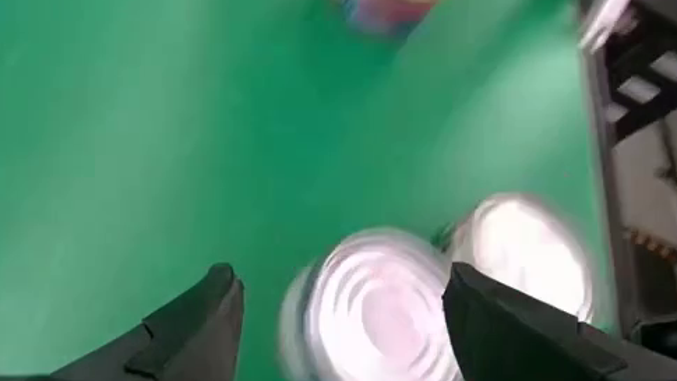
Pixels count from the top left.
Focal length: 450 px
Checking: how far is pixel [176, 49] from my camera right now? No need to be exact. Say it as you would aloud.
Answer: twenty-five centimetres
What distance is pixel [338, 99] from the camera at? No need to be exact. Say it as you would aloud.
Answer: twenty-nine centimetres
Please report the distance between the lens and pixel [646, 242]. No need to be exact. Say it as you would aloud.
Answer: one hundred seventy-two centimetres
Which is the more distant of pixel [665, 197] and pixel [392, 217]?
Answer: pixel [665, 197]
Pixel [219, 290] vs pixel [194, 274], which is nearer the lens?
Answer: pixel [219, 290]
